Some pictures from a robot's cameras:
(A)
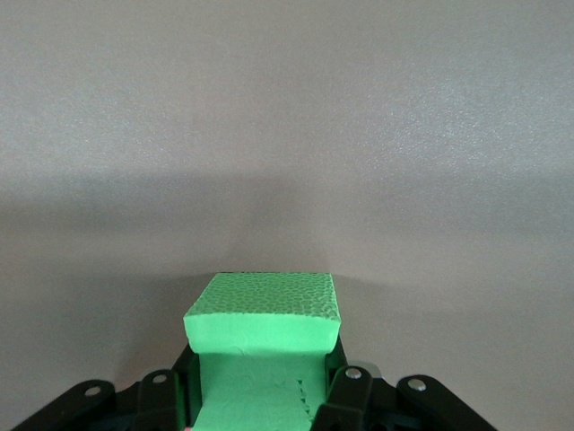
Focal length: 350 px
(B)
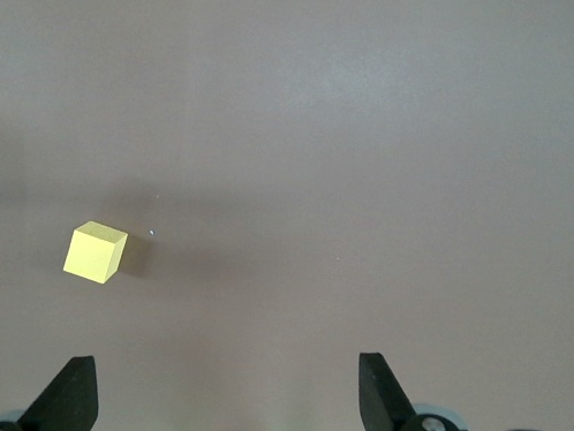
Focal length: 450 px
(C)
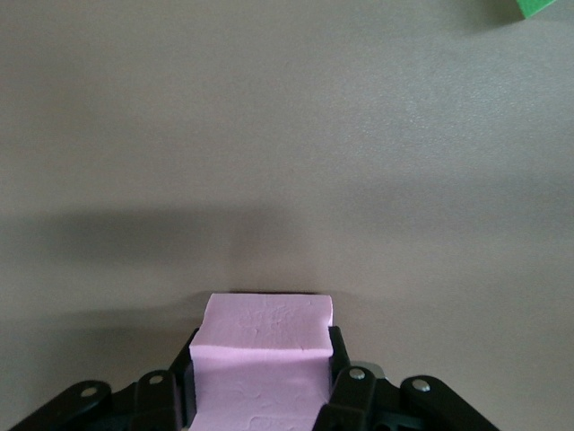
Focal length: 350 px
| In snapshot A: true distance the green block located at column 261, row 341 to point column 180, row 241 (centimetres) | 8 |
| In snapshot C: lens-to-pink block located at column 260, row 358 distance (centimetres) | 12 |
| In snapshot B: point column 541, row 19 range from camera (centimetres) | 62 |
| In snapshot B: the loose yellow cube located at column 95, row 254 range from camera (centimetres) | 60 |
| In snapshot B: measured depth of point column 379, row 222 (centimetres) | 67 |
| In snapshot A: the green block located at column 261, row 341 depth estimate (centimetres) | 13 |
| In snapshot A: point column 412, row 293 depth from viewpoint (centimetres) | 18 |
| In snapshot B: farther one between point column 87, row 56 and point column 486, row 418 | point column 486, row 418 |
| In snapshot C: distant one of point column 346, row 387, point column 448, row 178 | point column 448, row 178 |
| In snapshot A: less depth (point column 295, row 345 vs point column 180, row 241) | point column 295, row 345 |
